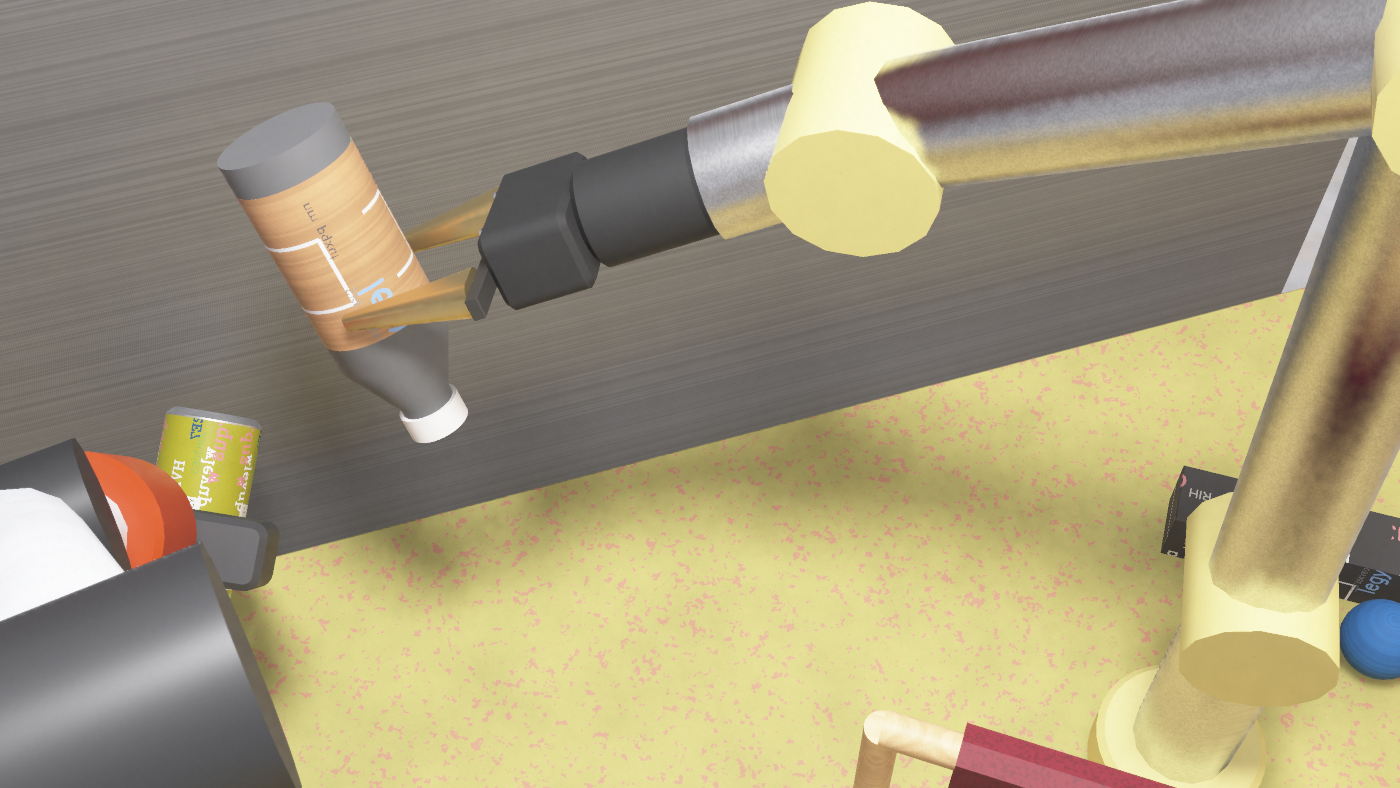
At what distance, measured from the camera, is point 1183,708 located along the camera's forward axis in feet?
2.691

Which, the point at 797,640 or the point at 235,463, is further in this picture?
the point at 797,640

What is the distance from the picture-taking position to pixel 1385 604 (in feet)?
3.051

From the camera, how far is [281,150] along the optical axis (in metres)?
0.668

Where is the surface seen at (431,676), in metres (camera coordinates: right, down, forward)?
(-0.161, 0.170, 0.956)

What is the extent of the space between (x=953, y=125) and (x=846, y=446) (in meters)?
0.472

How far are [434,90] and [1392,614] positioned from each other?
0.618 m

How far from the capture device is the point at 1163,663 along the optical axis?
83.5cm

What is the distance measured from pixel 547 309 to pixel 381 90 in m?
0.211

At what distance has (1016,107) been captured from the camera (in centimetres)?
58.2

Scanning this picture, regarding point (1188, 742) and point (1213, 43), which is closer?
point (1213, 43)

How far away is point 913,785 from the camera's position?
2.994 feet

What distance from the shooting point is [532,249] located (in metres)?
0.672

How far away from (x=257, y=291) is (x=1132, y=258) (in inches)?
23.81

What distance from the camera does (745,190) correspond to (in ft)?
2.152

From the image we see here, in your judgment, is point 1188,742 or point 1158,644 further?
point 1158,644

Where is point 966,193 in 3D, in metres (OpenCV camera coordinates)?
(0.170, -0.128, 1.015)
